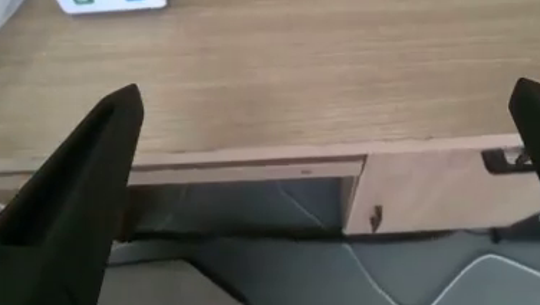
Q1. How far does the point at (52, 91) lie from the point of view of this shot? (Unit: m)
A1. 0.389 m

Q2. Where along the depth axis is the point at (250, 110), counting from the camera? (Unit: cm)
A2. 37.1 cm

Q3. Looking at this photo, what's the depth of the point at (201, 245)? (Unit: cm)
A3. 108.8 cm

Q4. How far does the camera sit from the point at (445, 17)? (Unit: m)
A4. 0.383 m

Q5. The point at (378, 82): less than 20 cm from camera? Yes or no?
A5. no

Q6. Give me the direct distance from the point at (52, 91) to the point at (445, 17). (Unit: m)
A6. 0.332 m

